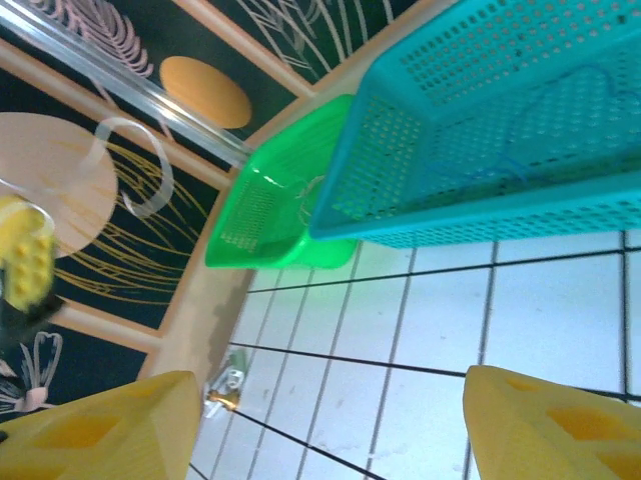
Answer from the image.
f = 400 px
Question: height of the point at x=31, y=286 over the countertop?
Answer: Its height is 308 mm.

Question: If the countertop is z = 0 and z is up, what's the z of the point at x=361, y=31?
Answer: It's 128 mm up.

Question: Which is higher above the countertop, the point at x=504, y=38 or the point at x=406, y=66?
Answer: It's the point at x=406, y=66.

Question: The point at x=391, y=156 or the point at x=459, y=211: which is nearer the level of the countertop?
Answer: It's the point at x=391, y=156.

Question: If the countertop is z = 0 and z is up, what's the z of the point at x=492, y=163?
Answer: It's 0 mm up.

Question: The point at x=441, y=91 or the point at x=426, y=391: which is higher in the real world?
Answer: The point at x=441, y=91 is higher.

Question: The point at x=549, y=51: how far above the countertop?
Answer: It's 20 mm up.

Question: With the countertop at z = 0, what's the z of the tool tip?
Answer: The tips are 238 mm up.

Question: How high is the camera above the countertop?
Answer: The camera is at 299 mm.

